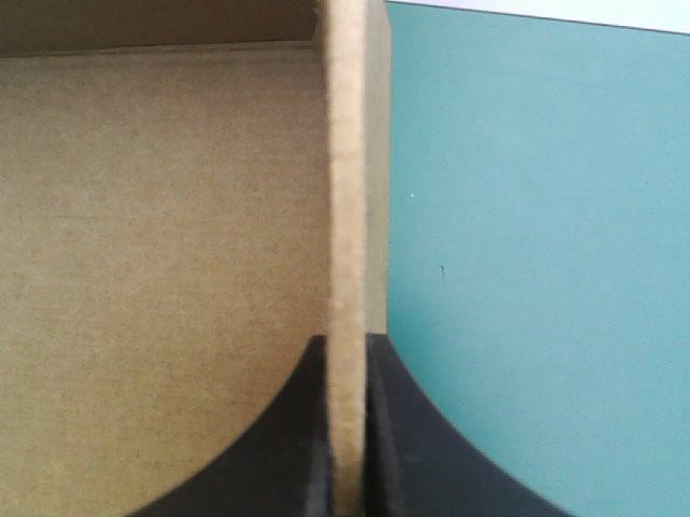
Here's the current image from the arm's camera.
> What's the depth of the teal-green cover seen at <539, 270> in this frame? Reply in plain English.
Close to 35.8 cm.
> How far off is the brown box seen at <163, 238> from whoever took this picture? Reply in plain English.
It's roughly 17.5 cm from the lens.
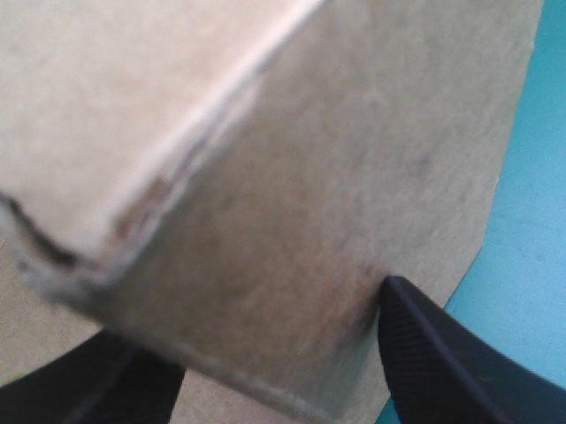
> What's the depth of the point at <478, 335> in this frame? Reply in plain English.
Close to 19.9 cm.
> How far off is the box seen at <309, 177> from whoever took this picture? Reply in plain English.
It's roughly 6.9 cm from the lens.
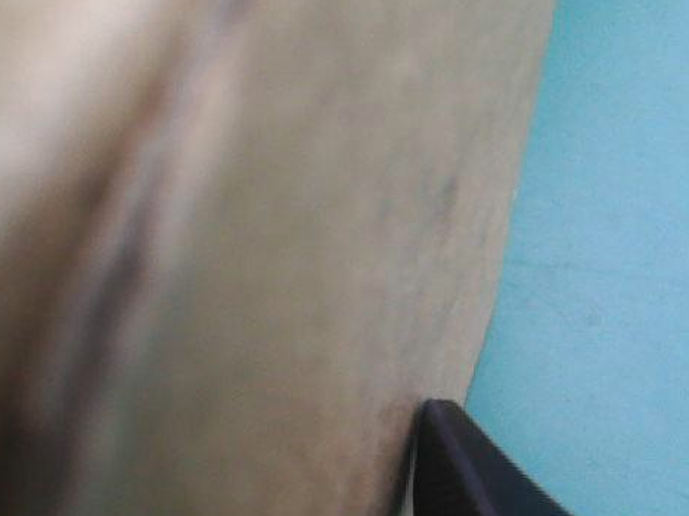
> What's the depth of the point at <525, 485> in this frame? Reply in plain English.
Close to 9.2 cm.
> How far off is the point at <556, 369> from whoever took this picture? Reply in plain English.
It's roughly 19.9 cm from the lens.
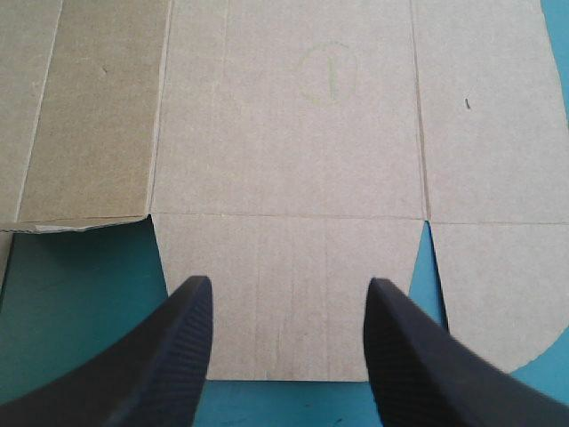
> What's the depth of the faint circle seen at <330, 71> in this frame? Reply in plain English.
Close to 32.7 cm.
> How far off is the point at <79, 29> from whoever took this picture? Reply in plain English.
It's roughly 34.7 cm from the lens.
